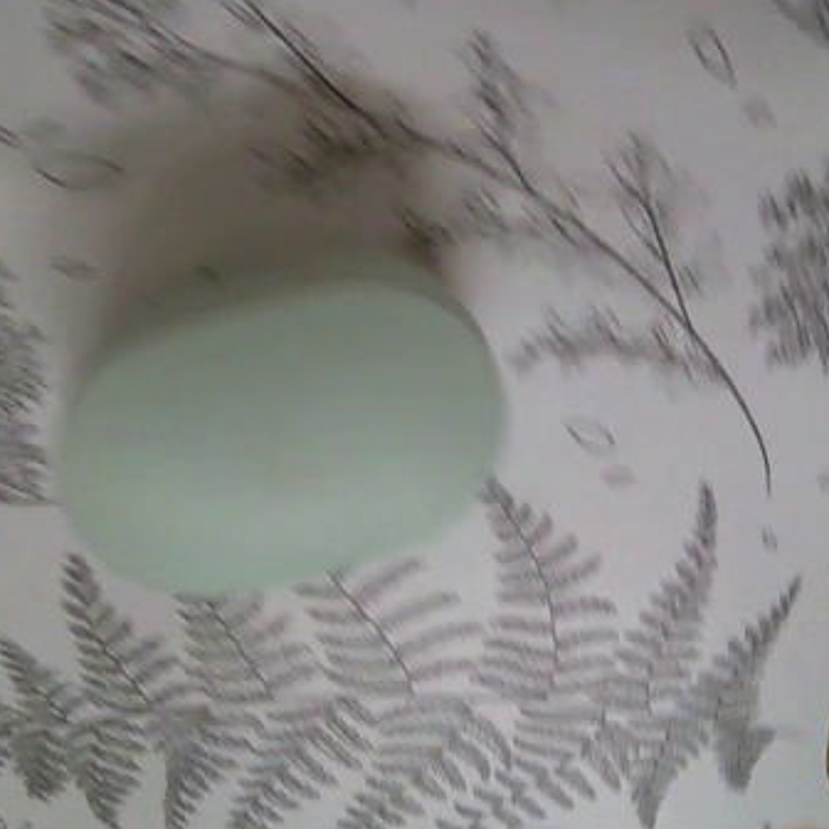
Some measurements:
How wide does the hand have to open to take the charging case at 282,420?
6.2 cm wide.
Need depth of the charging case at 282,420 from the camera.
About 12.3 cm.
